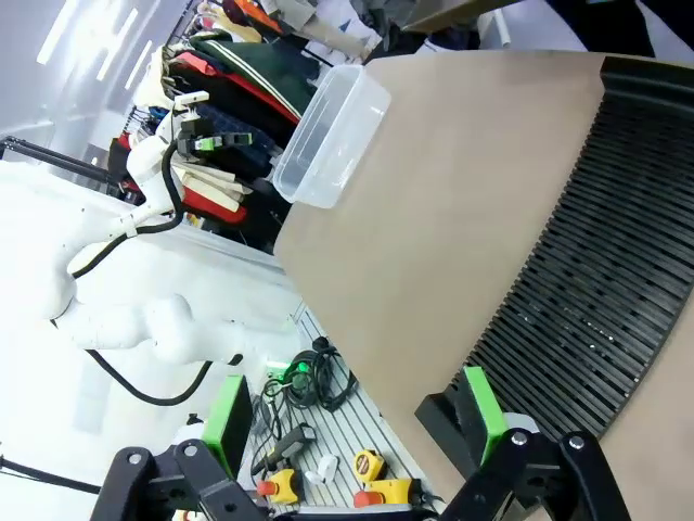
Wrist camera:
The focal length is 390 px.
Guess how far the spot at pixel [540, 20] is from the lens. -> 1.60 m
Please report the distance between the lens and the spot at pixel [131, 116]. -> 1.78 m
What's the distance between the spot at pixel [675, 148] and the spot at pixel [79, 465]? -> 3.25 m
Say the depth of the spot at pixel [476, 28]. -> 1.91 m
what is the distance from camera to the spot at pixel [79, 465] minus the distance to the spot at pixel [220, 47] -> 0.51 m
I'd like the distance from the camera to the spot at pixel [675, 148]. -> 0.28 m
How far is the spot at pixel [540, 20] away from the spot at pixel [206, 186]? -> 1.98 m
